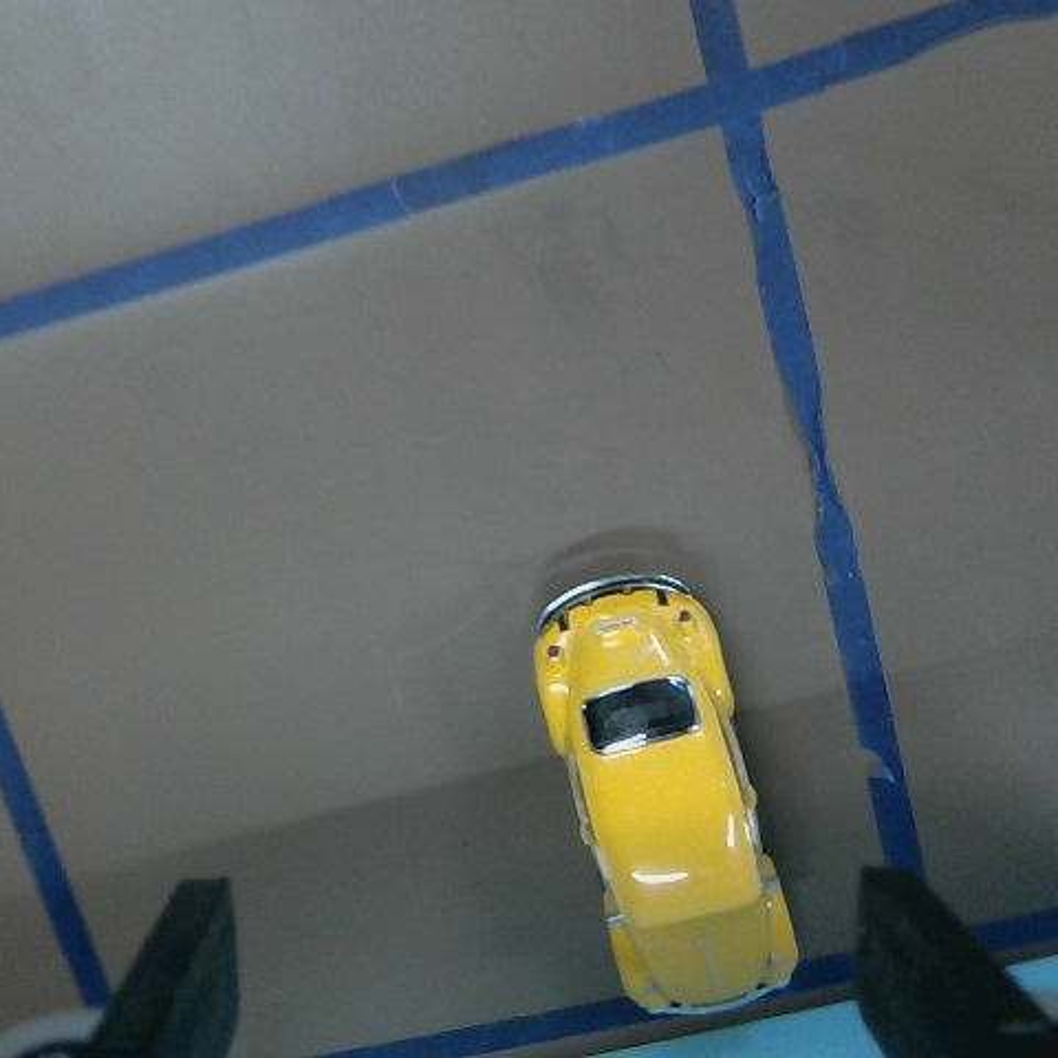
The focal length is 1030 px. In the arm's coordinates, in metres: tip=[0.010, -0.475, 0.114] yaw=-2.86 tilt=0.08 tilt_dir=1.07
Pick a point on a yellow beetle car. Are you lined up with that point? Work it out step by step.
Yellow beetle car: pixel (631, 677)
Spot straight below the gripper: (531, 683)
Offset right in the image ≈ 0.024 m
Offset up in the image ≈ 0.004 m
Image right, in the arm's axes = (cos(yaw), sin(yaw)) = (cos(-2.86), sin(-2.86)) = (-0.961, -0.278)
Image up, in the arm's axes = (-sin(yaw), cos(yaw)) = (0.278, -0.961)
Move = offset right × image right + offset up × image up = 0.024 × (-0.961, -0.278) + 0.004 × (0.278, -0.961) = (-0.022, -0.011) m
Goal = tip + move = (0.010, -0.475) + (-0.022, -0.011) = (-0.012, -0.486) m
Distance to move = √((-0.022)² + (-0.011)²) = 0.025 m
Lined up (within 0.02 m)? 0.025 ≥ 0.02, so no
